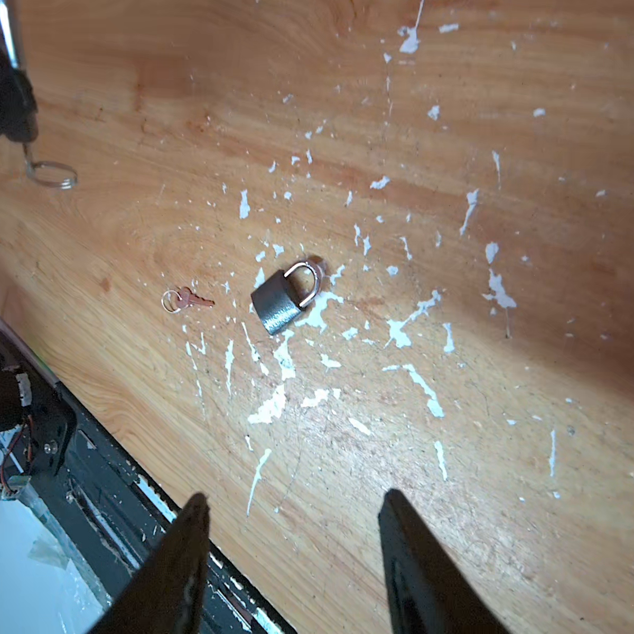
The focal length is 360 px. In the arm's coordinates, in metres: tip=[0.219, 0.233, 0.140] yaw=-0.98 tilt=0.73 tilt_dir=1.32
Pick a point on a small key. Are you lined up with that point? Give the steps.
Small key: at (188, 300)
Going straight down, the gripper lands at: (407, 411)
Offset right in the image ≈ -0.171 m
Offset up in the image ≈ 0.066 m
Image right, in the arm's axes = (cos(yaw), sin(yaw)) = (cos(-0.98), sin(-0.98)) = (0.557, -0.830)
Image up, in the arm's axes = (-sin(yaw), cos(yaw)) = (0.830, 0.557)
Move = offset right × image right + offset up × image up = -0.171 × (0.557, -0.830) + 0.066 × (0.830, 0.557) = (-0.040, 0.179) m
Target = tip + move = (0.219, 0.233) + (-0.040, 0.179) = (0.179, 0.412) m
Length of the move = √((-0.040)² + 0.179²) = 0.183 m
Lined up (within 0.02 m)? 0.183 ≥ 0.02, so no
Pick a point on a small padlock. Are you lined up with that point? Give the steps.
Small padlock: at (285, 299)
Going straight down, the gripper lands at: (407, 411)
Offset right in the image ≈ -0.073 m
Offset up in the image ≈ 0.061 m
Image right, in the arm's axes = (cos(yaw), sin(yaw)) = (cos(-0.98), sin(-0.98)) = (0.557, -0.830)
Image up, in the arm's axes = (-sin(yaw), cos(yaw)) = (0.830, 0.557)
Move = offset right × image right + offset up × image up = -0.073 × (0.557, -0.830) + 0.061 × (0.830, 0.557) = (0.010, 0.095) m
Target = tip + move = (0.219, 0.233) + (0.010, 0.095) = (0.229, 0.328) m
Length of the move = √(0.010² + 0.095²) = 0.096 m
Lined up (within 0.02 m)? 0.096 ≥ 0.02, so no
